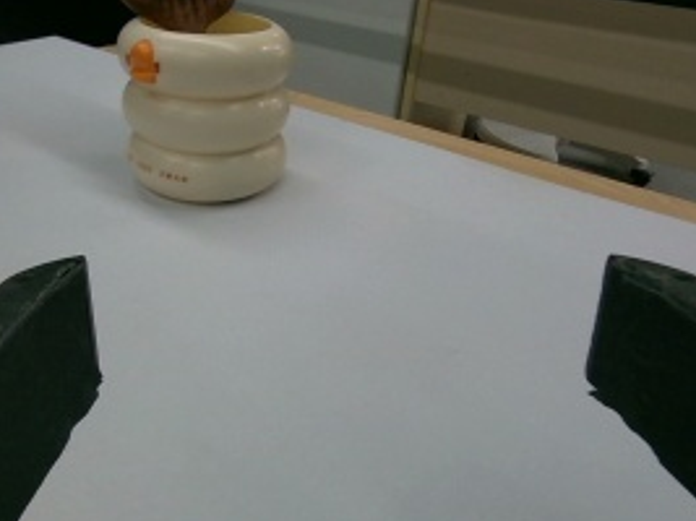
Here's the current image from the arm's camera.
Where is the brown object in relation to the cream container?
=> The brown object is in the top of the cream container.
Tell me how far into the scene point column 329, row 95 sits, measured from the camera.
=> 1.673 m.
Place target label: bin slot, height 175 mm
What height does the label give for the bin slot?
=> The label gives a height of 175 mm.
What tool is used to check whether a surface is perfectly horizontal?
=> A spirit level
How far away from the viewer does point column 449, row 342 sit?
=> 0.261 m.
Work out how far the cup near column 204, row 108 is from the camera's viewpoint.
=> 0.307 m.
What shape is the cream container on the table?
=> Like three stacked rings
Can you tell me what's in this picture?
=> A cream ringed container with a brown object in its top stands on a white table, with two dark gripper fingers at the sides of the view.
